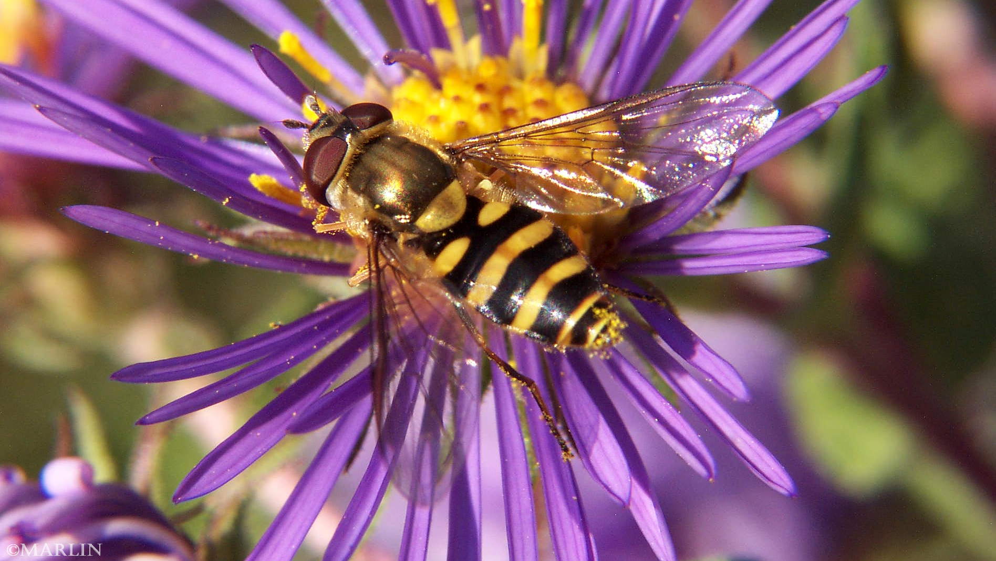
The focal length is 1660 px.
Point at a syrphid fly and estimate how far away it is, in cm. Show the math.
Pixel: (505, 225)
Opposite edges: (354, 281), (772, 105)
Size in the image = √((772 − 354)² + (281 − 105)²) = 454 px
Physical size ≈ 1.4 cm
Distance from the camera = focal length × physical size / size in the image = 1660 × 1.4 / 454 = 5.1 cm
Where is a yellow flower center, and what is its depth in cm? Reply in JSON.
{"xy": [479, 99], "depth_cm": 5.6}
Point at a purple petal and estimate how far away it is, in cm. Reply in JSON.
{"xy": [193, 242], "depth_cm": 4.8}
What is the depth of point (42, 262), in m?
0.065
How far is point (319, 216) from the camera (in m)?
0.052
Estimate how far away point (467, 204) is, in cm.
5.1
